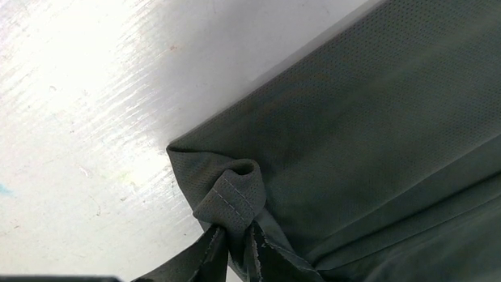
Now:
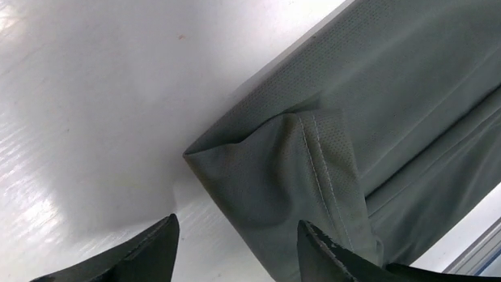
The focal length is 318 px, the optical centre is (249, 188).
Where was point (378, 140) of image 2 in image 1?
[414, 162]
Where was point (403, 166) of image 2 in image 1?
[456, 192]
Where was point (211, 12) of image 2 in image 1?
[201, 22]
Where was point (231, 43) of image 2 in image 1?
[225, 53]
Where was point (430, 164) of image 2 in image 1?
[495, 195]
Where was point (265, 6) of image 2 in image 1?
[264, 13]
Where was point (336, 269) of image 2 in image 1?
on the gripper
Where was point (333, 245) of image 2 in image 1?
on the gripper
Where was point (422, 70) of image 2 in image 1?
[489, 81]
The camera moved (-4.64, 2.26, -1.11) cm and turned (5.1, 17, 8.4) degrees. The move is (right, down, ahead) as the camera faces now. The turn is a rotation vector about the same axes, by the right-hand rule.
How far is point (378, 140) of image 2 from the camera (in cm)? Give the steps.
Match in image 1: (414, 162)
Lens distortion: small
With the camera's turn undone = (414, 162) rotated by (-5.1, -17, -8.4) degrees = (304, 177)
Disparity in x = 304 − 378 = -74 px
Pixels from centre = 304 − 249 = 55 px
Depth = (focal length × move right − pixels from centre × move ahead) ÷ disparity = (318 × (-4.64) − 55 × (-1.11)) ÷ (-74) = (-1475.52 − (-61.05)) ÷ (-74) = -1414.47 ÷ (-74) = 19.1 cm
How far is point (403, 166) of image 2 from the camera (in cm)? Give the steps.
Match in image 1: (456, 192)
Lens distortion: small
With the camera's turn undone = (456, 192) rotated by (-5.1, -17, -8.4) degrees = (342, 198)
Disparity in x = 342 − 403 = -61 px
Pixels from centre = 342 − 249 = 93 px
Depth = (focal length × move right − pixels from centre × move ahead) ÷ disparity = (318 × (-4.64) − 93 × (-1.11)) ÷ (-61) = (-1475.52 − (-103.23)) ÷ (-61) = -1372.29 ÷ (-61) = 22.5 cm
